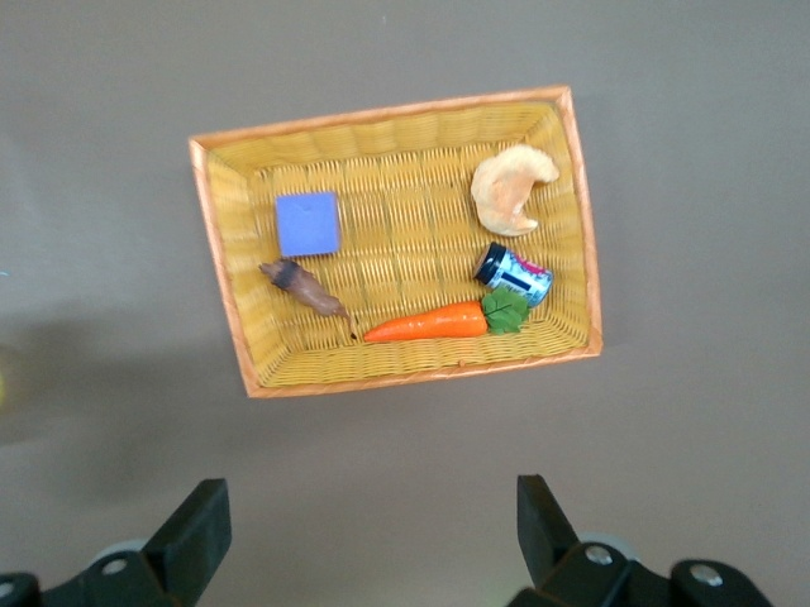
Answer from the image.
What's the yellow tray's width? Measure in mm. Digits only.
395
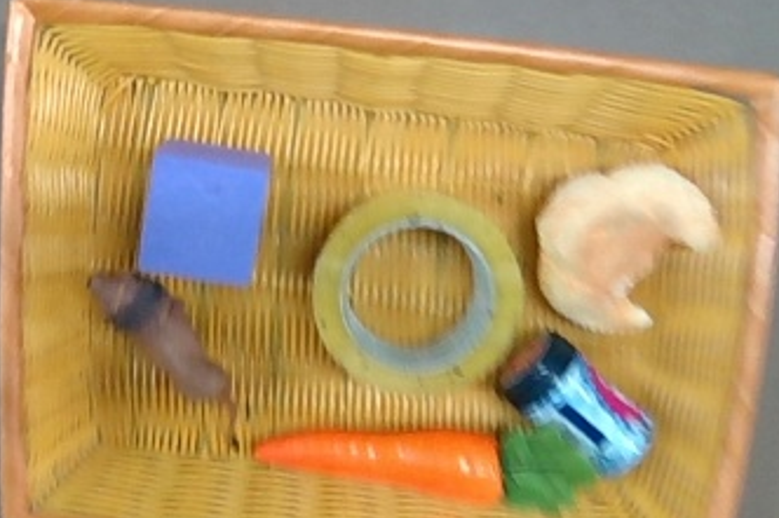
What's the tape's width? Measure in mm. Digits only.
117
